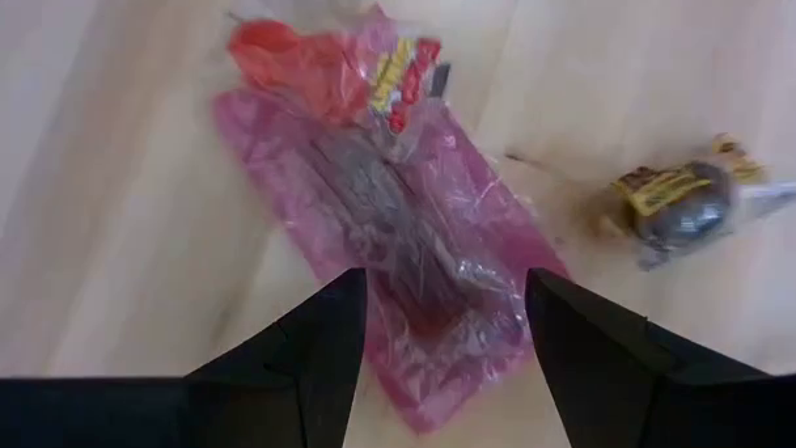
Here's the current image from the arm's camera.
Input: how far left right up down to get on the brown wrapped sweet at (687,202)
(Unit: inches) Round it.
Output: 2 inches to the right, 1 inch up
Input: Should the end effector go left or right so it's aligned with the pink packet at (394,235)?
Output: left
